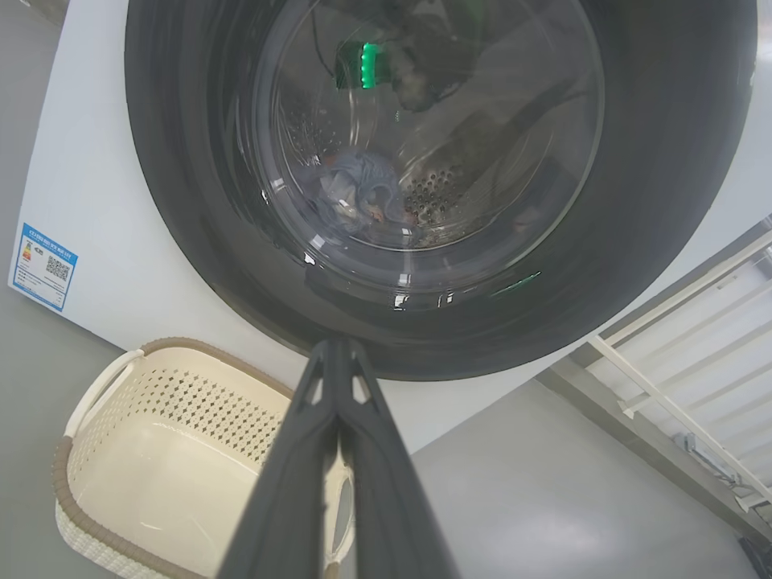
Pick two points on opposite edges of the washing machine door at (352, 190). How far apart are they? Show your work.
Physical span ≈ 48.0 cm
Endpoints: (149, 190), (718, 190)
Span in pixels = 718 - 149 = 569 px
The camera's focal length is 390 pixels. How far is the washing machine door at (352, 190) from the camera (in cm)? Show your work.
Depth = focal length * physical span / span in pixels = 390 * 48.0 / 569 = 32.9 cm
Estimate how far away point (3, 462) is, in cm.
38.7
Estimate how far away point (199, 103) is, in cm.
31.8
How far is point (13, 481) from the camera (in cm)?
38.3
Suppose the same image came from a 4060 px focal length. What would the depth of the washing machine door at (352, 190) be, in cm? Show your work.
Depth = focal length * physical span / span in pixels = 4060 * 48.0 / 569 = 342.5 cm
